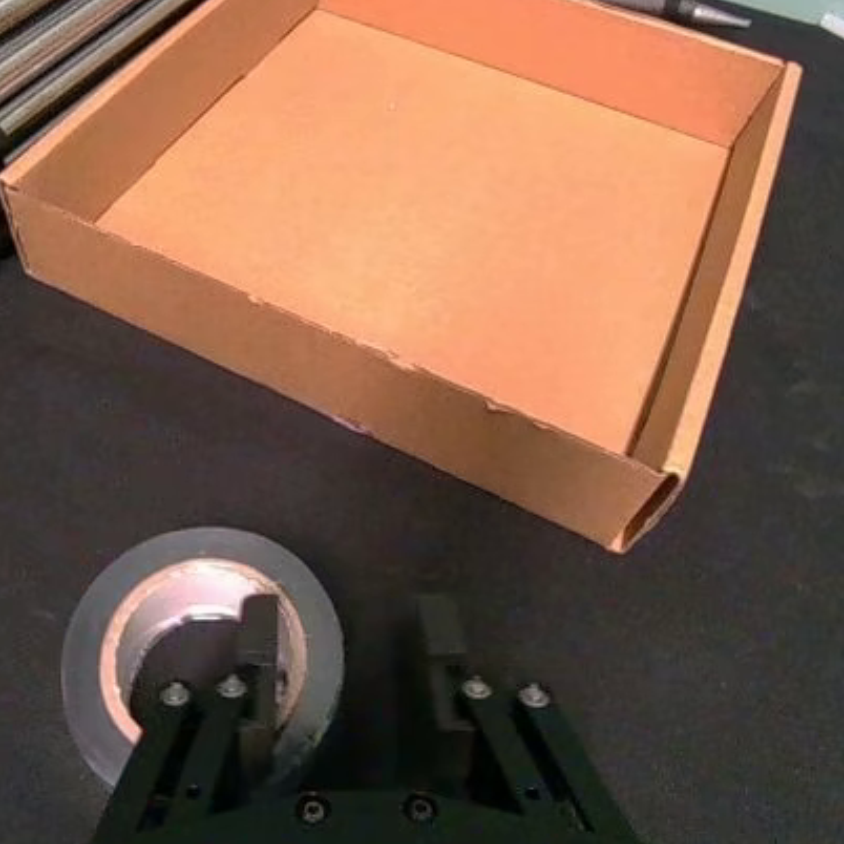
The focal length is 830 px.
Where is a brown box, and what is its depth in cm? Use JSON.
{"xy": [444, 196], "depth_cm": 29.9}
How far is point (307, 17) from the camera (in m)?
0.37
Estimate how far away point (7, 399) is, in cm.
23.7
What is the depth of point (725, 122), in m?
0.32
